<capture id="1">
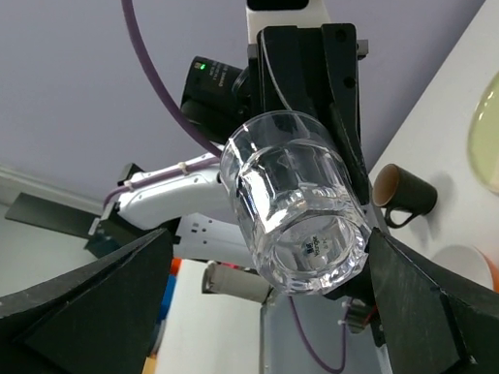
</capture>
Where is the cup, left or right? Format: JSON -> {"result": "right"}
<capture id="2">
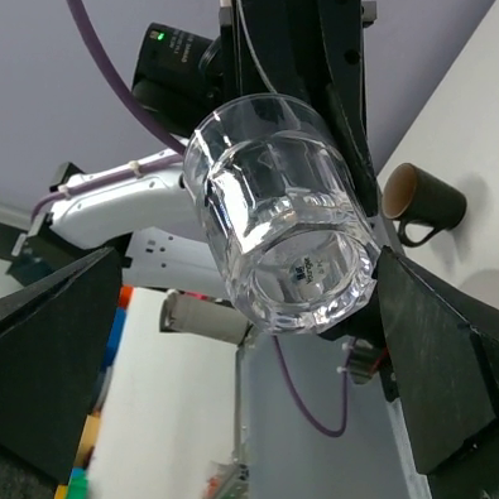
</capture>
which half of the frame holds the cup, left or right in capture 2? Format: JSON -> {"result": "right"}
